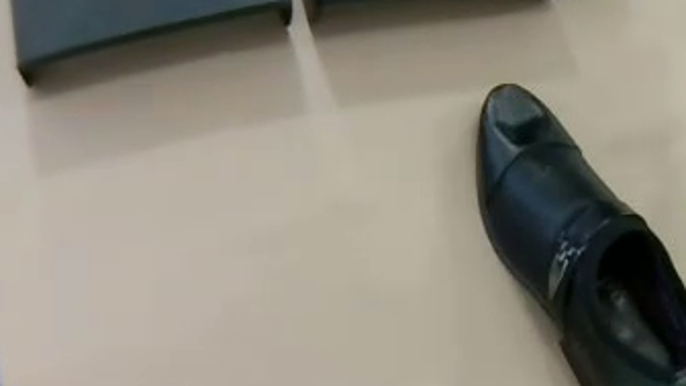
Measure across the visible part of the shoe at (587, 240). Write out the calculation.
Actual size ~ 9.3 cm
Edge pixels: (522, 282), (631, 213)
Apparent size = sqrt((631 - 522)**2 + (282 - 213)**2) = 129 px
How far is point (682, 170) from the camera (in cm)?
61.9
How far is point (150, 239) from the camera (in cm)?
52.2
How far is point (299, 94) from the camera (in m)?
0.573
